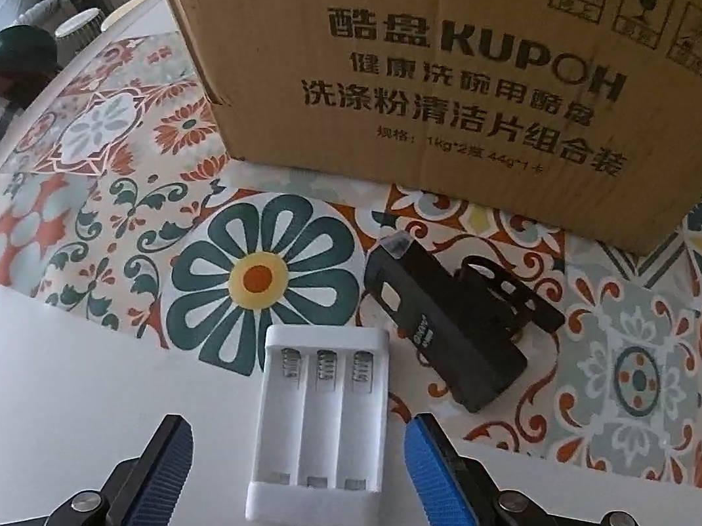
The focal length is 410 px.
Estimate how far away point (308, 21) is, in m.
0.115
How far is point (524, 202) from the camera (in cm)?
16.1
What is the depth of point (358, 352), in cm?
14.9
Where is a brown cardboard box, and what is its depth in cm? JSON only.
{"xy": [500, 40], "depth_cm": 9.5}
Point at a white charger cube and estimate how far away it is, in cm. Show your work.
Pixel: (325, 389)
Endpoints: (259, 419), (385, 433)
Size in pixels = sqrt((385 - 259)^2 + (433 - 419)^2) = 127 px
Actual size ≈ 4.7 cm
Depth = focal length * actual size / size in pixels = 410 * 4.7 / 127 = 15.2 cm
